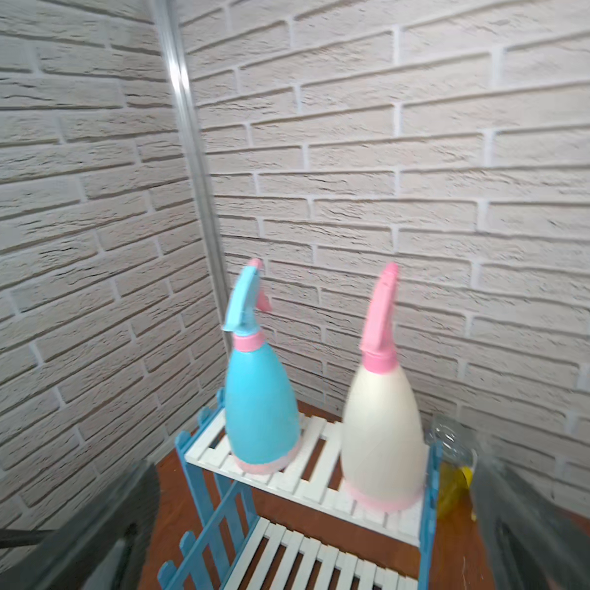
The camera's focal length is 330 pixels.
> Is the shelf rack at x=205, y=453's pixel x-coordinate greater than half the image width?
no
> In which direction, right or left, would the shelf rack at x=205, y=453 travel across the frame if it were taken away from the middle?
left
